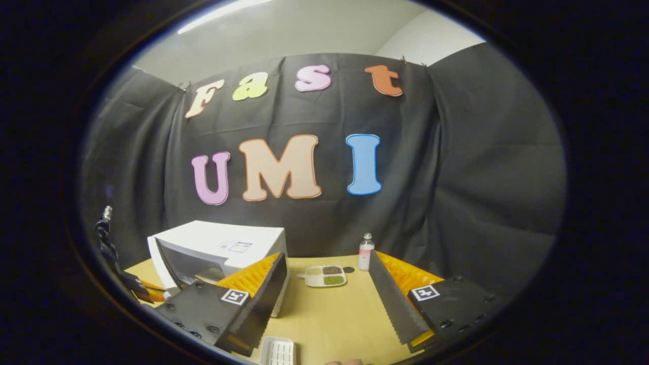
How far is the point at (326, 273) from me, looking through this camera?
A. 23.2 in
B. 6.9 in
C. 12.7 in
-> A.
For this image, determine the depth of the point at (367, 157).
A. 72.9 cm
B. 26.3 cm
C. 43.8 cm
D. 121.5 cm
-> A.
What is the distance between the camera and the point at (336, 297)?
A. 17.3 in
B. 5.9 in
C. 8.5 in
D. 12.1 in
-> A.
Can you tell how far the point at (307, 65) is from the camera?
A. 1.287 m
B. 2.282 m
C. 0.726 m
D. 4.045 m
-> C.
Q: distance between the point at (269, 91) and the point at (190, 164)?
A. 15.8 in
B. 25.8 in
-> B.
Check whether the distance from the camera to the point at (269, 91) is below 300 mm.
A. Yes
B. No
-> B.
